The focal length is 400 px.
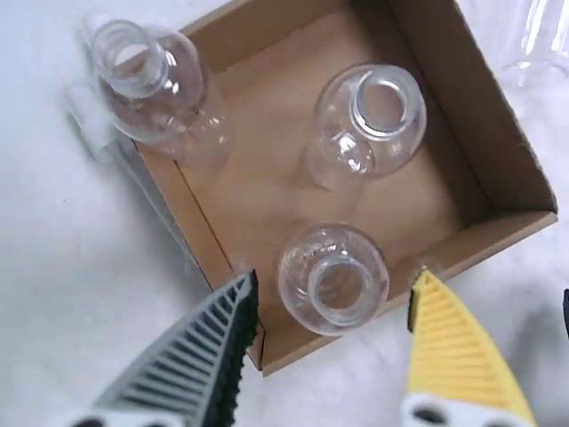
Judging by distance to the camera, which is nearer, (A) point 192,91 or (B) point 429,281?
(B) point 429,281

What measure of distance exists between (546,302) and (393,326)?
3.50 inches

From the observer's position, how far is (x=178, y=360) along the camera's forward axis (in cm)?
9.4

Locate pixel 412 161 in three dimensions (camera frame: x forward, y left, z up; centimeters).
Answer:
(22.4, -7.5, 2.7)

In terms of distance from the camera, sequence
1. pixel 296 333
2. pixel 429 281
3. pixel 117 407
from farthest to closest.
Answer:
pixel 296 333
pixel 429 281
pixel 117 407

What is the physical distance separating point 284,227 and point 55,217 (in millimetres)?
131

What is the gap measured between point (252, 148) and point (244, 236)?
1.95 inches

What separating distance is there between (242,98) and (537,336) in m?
0.22

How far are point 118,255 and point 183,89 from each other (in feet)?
0.42

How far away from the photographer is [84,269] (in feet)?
0.77

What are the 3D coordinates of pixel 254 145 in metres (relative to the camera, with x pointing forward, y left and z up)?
(0.226, 0.012, 0.036)

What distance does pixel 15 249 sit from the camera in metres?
0.23

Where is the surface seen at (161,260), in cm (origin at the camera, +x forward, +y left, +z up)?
(23.3, 6.6, -2.9)

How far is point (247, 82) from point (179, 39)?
87 mm

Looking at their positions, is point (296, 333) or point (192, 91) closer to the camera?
point (192, 91)

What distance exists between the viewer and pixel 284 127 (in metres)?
0.23

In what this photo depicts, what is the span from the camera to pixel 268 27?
0.648ft

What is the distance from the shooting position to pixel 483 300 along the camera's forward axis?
0.768 ft

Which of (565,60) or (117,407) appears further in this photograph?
(565,60)

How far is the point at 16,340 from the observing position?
9.28 inches

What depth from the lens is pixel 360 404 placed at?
0.24 m

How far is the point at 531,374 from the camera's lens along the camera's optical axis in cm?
23.6

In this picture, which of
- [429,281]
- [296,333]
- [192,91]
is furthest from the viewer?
[296,333]
